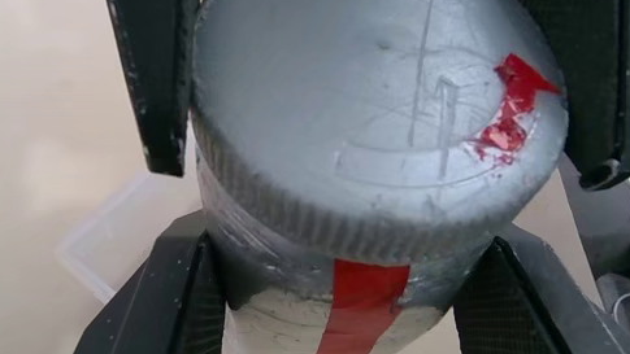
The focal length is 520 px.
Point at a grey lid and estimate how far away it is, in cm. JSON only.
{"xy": [351, 47], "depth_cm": 6.1}
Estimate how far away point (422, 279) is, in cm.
6.4
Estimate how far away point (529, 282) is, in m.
0.068
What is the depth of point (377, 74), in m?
0.060
